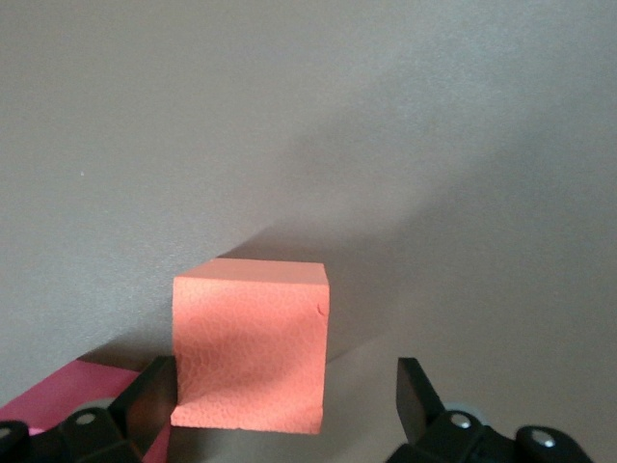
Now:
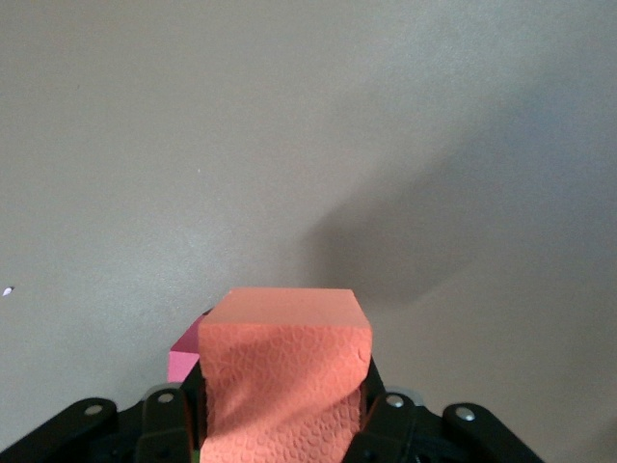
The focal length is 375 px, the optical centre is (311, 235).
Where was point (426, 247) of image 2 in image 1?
[366, 288]
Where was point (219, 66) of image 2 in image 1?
[115, 44]
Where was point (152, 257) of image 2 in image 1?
[13, 281]
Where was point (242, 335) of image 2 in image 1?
moved
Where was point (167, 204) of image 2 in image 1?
[37, 213]
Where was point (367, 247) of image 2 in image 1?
hidden
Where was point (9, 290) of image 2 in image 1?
out of view
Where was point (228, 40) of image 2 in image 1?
[128, 14]
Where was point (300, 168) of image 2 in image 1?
[211, 179]
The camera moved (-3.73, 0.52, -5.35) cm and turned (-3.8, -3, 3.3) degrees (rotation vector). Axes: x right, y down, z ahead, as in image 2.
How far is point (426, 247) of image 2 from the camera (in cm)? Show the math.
Match in image 1: (366, 288)
Lens distortion: small
Without the rotation = (366, 288) rotated by (3.8, 3, -3.3) degrees = (388, 259)
Parallax in x = 388 - 426 = -38 px
Pixels from centre = 388 - 311 = 77 px
Depth = (focal length * move right - pixels from centre * move ahead) / parallax = (375 * (-3.73) - 77 * (-5.35)) / (-38) = (-1398.75 - (-411.95)) / (-38) = -986.8 / (-38) = 26.0 cm
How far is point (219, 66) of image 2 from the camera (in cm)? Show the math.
Match in image 1: (115, 44)
Lens distortion: small
Without the rotation = (115, 44) rotated by (3.8, 3, -3.3) degrees = (122, 29)
Parallax in x = 122 - 219 = -97 px
Pixels from centre = 122 - 311 = -189 px
Depth = (focal length * move right - pixels from centre * move ahead) / parallax = (375 * (-3.73) - (-189) * (-5.35)) / (-97) = (-1398.75 - 1011.15) / (-97) = -2409.9 / (-97) = 24.8 cm
